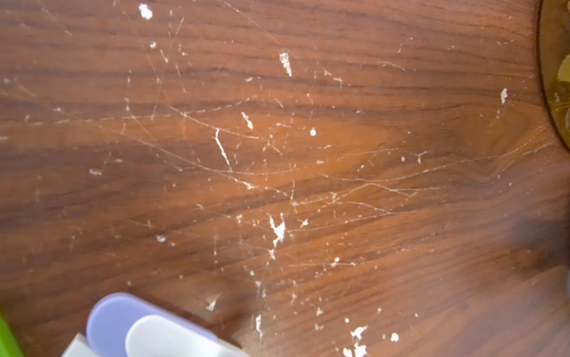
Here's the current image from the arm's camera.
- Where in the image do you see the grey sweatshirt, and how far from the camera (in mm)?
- I can't see the grey sweatshirt here.
